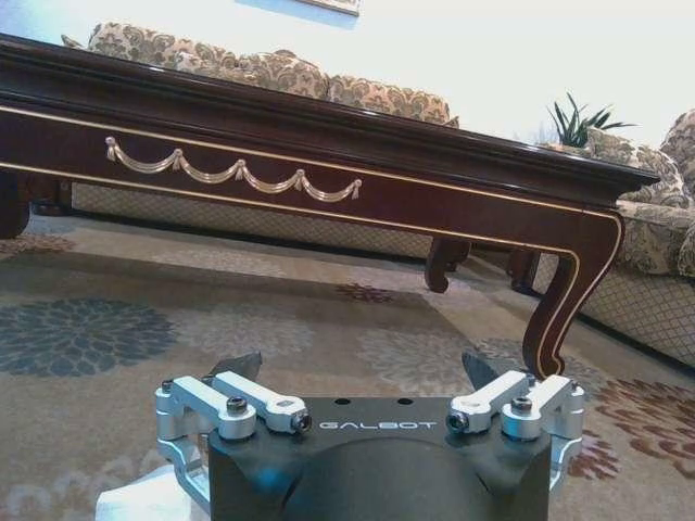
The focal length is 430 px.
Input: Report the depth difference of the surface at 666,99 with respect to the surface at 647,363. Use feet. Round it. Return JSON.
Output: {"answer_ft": 6}
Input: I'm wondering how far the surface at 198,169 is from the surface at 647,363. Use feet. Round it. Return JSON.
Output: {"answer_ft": 4}
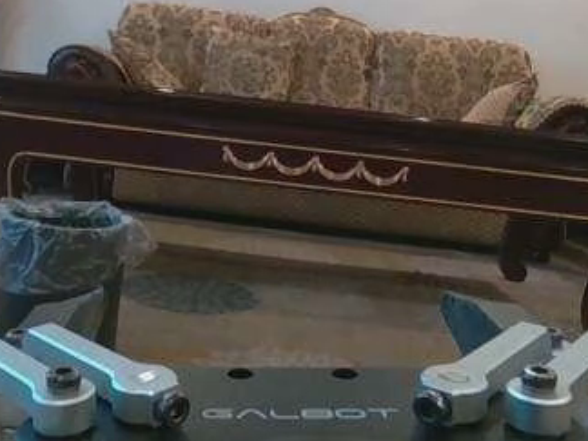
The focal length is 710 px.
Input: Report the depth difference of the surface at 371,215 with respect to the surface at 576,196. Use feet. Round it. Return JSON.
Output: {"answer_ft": 4}
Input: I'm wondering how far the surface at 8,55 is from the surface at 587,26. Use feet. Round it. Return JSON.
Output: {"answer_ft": 10}
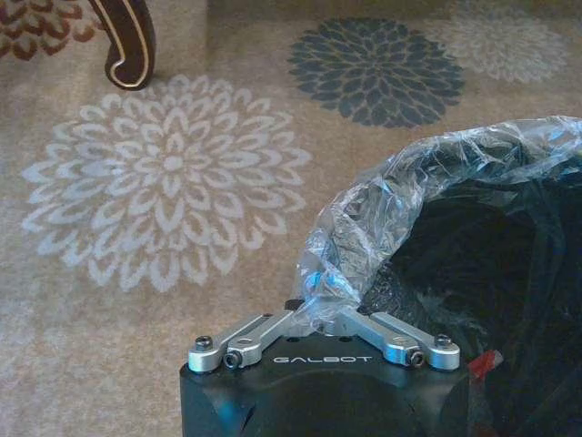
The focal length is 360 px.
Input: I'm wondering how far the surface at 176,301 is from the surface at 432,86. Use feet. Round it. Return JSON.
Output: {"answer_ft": 2}
